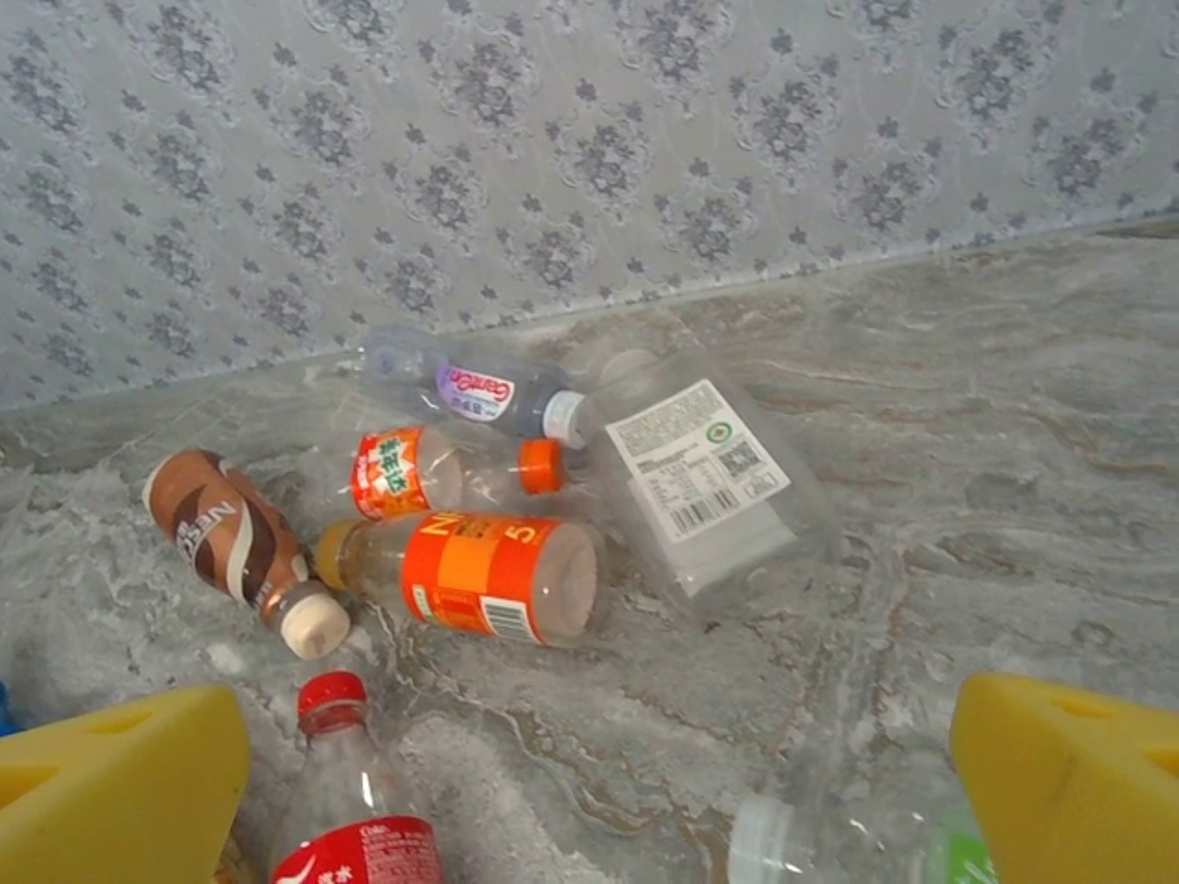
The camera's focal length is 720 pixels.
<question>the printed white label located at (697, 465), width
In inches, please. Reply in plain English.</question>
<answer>About 2.4 inches.</answer>
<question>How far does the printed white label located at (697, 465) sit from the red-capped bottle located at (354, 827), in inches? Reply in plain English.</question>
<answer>roughly 8.1 inches</answer>
